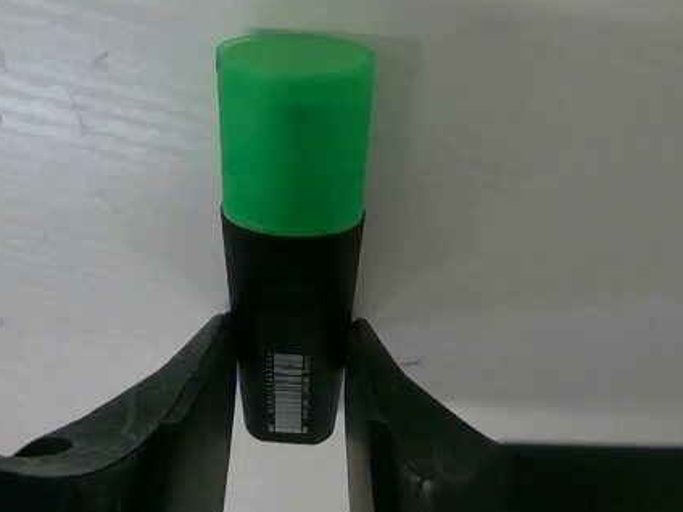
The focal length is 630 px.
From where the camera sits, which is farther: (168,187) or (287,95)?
(168,187)

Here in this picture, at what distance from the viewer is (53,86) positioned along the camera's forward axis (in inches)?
4.43

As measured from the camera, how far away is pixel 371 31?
0.11 meters

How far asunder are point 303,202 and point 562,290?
7.0 cm

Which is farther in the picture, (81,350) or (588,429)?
(588,429)

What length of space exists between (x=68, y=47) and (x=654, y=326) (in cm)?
14.1

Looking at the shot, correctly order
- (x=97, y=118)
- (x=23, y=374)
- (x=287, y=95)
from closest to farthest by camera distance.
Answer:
(x=287, y=95) → (x=97, y=118) → (x=23, y=374)

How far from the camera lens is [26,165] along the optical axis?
0.12 meters

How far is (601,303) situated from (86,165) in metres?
0.12

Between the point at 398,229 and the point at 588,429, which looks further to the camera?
the point at 588,429

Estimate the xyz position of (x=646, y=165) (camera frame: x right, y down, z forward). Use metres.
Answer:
(0.059, -0.018, 0.125)

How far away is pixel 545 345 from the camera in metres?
0.16

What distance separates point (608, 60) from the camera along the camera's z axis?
111 millimetres

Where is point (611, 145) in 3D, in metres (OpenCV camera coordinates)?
(0.051, -0.021, 0.122)

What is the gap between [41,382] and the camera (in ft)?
0.54

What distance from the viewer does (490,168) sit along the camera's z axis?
0.12 m

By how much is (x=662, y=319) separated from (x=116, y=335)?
5.17 inches

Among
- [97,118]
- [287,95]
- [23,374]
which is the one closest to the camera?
[287,95]

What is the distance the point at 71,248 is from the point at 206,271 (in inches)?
1.18

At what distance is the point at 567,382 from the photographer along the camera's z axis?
0.17 meters

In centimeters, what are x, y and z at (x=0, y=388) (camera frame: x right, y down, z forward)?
(-9.3, 3.6, 16.8)

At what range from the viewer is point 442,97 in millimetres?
115

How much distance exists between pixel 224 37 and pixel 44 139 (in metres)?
0.04
